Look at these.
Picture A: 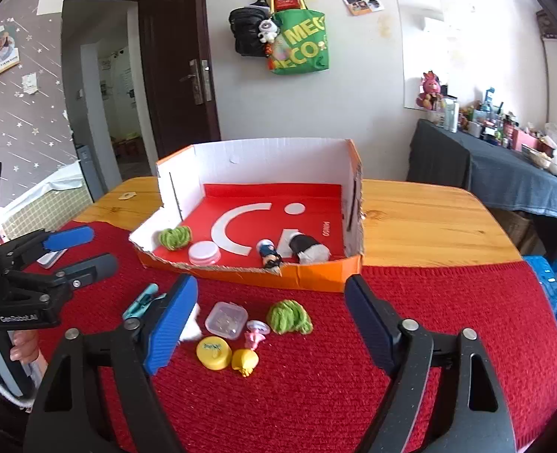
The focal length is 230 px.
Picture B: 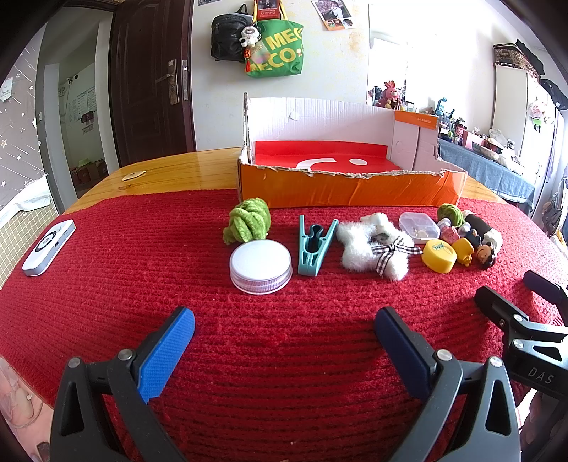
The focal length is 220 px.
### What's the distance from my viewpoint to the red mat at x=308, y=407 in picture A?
5.3 in

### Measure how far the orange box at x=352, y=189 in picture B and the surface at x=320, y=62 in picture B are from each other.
53.1 in

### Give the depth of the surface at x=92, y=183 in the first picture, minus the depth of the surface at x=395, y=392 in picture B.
79.3 in

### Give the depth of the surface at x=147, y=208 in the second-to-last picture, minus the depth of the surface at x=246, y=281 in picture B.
12.2 in

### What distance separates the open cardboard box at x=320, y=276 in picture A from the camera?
8.0 in

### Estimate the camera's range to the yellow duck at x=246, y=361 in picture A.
6.2 in

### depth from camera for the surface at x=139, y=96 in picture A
57.0 in

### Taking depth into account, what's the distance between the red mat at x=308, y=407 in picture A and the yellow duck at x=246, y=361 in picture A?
2.5 in

